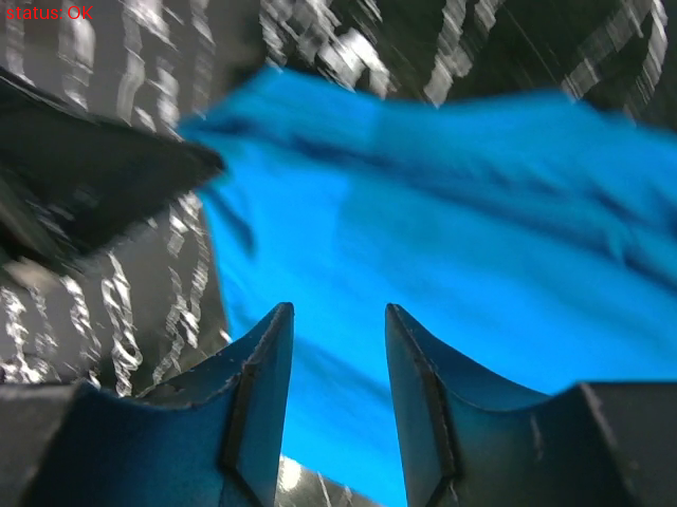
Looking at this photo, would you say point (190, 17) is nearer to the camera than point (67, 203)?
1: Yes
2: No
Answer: 2
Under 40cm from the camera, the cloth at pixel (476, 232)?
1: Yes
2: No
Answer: 1
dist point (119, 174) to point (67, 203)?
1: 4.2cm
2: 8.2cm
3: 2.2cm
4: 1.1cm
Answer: 3
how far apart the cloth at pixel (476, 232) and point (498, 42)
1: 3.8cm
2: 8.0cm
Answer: 2
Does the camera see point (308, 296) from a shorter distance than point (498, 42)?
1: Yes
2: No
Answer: 2
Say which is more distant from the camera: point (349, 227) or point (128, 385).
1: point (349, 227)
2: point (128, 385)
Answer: 2
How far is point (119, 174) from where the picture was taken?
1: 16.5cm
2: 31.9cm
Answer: 1
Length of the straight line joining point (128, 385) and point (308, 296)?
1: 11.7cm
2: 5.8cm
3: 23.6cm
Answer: 3
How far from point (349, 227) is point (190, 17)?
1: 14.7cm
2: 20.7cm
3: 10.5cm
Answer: 1
